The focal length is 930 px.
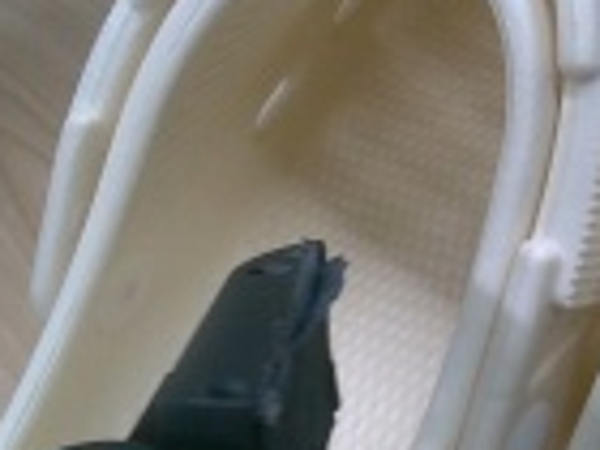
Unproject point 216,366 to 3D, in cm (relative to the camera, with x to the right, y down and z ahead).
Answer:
(-0.7, 1.2, 8.2)

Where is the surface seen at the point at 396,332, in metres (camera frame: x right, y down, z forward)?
(0.021, 0.023, 0.197)

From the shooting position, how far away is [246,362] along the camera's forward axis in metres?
0.082

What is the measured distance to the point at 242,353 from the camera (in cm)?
8.3

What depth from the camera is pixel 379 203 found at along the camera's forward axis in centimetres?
20.6

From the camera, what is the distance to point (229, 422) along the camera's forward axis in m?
0.075

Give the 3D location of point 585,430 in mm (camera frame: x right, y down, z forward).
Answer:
(40, 29, 126)

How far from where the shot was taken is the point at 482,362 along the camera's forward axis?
4.76 inches

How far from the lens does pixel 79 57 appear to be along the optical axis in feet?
0.987

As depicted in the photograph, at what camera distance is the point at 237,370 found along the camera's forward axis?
0.081 m

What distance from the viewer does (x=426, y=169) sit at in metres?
0.203

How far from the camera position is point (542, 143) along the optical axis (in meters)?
0.122
